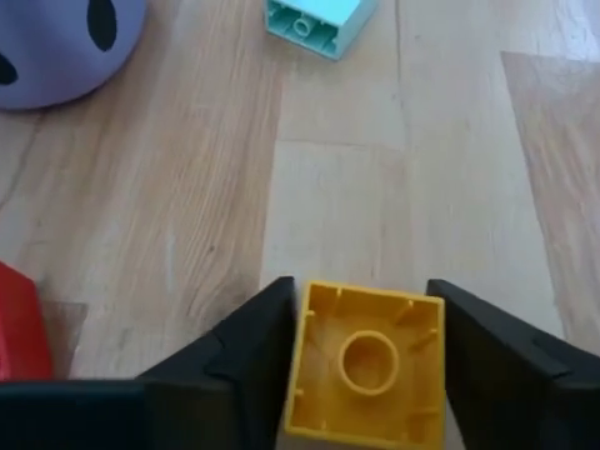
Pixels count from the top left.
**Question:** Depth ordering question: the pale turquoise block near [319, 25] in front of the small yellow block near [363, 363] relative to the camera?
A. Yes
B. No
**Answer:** B

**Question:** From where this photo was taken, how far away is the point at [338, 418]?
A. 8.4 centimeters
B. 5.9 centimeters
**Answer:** A

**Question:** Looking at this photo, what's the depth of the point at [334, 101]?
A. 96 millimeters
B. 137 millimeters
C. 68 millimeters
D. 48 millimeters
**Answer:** B

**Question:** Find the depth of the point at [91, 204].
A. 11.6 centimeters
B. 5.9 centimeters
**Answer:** A

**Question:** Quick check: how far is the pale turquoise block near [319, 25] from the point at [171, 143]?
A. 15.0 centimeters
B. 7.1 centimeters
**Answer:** B

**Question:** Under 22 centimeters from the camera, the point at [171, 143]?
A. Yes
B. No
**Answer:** A

